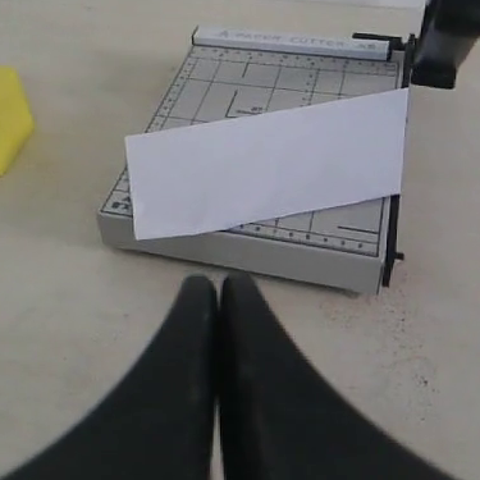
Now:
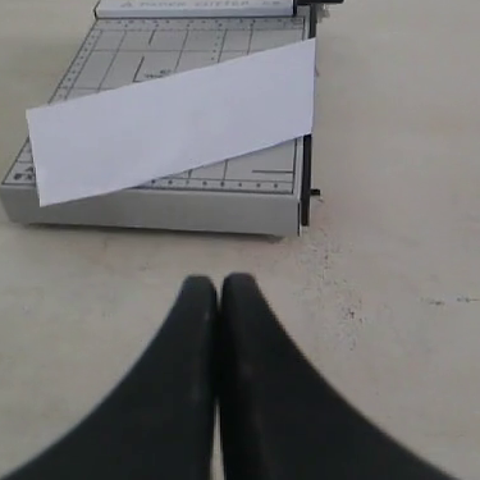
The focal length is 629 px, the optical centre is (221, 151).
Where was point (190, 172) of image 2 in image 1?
[277, 220]
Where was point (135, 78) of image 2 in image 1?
[227, 113]
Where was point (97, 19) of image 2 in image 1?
[194, 46]
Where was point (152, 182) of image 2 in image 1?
[241, 227]
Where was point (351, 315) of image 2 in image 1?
[424, 383]
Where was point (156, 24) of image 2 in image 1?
[250, 57]
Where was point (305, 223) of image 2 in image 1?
[385, 284]
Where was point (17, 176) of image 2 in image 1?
[115, 204]
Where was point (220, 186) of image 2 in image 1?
[306, 239]
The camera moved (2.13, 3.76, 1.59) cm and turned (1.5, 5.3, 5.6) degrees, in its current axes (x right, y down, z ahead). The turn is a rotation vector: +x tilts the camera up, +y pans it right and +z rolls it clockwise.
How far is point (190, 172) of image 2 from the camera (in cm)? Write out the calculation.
Match in image 1: (277, 220)
Lens distortion: small
Without the rotation = (277, 220) rotated by (-1.5, -5.3, -5.6) degrees = (226, 233)
Parallax in y = 233 - 172 = 61 px
Pixels from centre = 233 - 151 = 82 px
Depth = (focal length * move down - pixels from centre * move ahead) / parallax = (629 * 3.76 - 82 * 1.59) / 61 = (2365.04 - 130.38) / 61 = 2234.66 / 61 = 36.6 cm
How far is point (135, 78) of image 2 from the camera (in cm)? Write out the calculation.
Match in image 1: (227, 113)
Lens distortion: small
Without the rotation = (227, 113) rotated by (-1.5, -5.3, -5.6) degrees = (166, 132)
Parallax in y = 132 - 78 = 54 px
Pixels from centre = 132 - 151 = -19 px
Depth = (focal length * move down - pixels from centre * move ahead) / parallax = (629 * 3.76 - (-19) * 1.59) / 54 = (2365.04 - (-30.21)) / 54 = 2395.25 / 54 = 44.4 cm
